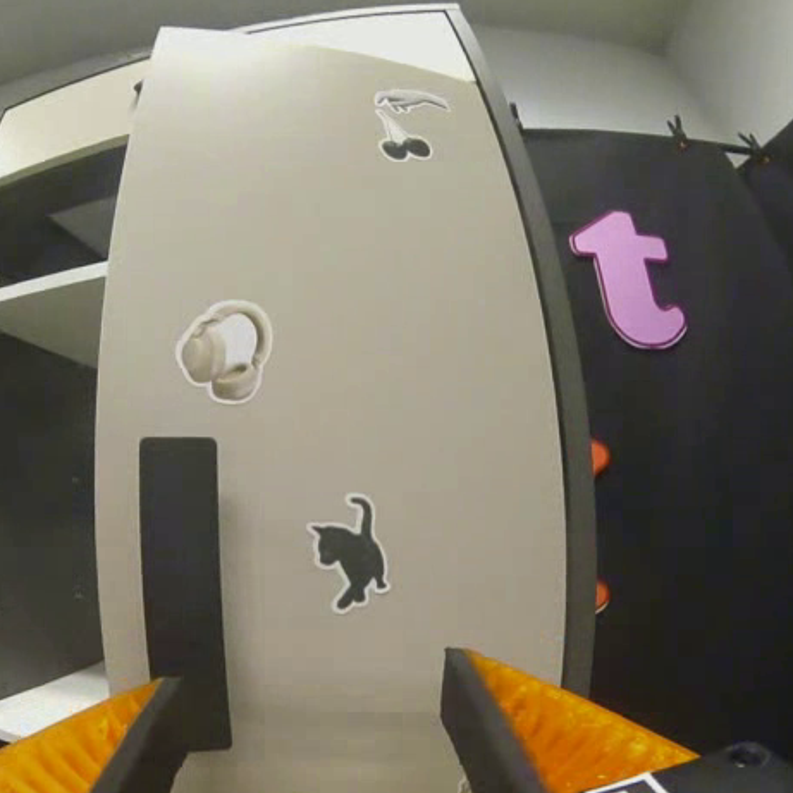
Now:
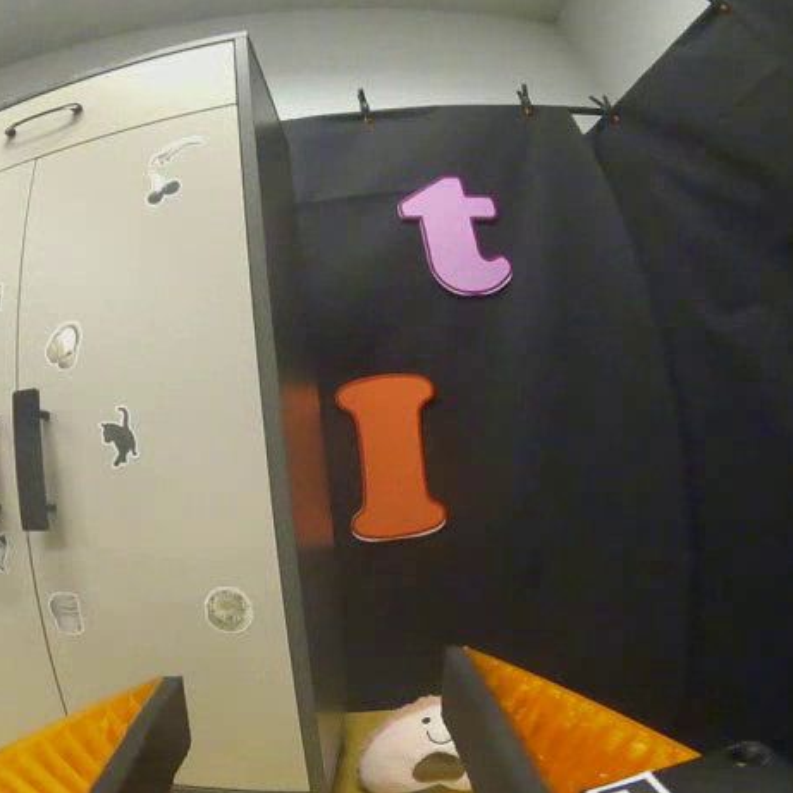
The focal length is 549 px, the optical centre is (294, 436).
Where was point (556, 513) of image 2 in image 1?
[718, 595]
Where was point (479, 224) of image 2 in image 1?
[652, 267]
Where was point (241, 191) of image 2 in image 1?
[506, 172]
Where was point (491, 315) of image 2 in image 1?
[664, 372]
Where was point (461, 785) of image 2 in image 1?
out of view
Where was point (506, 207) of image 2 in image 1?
[676, 250]
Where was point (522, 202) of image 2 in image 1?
[688, 245]
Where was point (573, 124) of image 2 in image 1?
[728, 163]
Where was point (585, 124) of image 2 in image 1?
[736, 164]
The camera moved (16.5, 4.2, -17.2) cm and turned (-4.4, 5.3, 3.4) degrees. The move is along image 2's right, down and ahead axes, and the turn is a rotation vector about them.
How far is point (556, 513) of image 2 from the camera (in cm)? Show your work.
In image 1: (718, 595)
Lens distortion: too large to triangulate
Estimated depth ≈ 93.7 cm
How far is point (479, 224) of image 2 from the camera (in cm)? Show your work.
In image 1: (652, 267)
Lens distortion: too large to triangulate
Estimated depth ≈ 98.8 cm
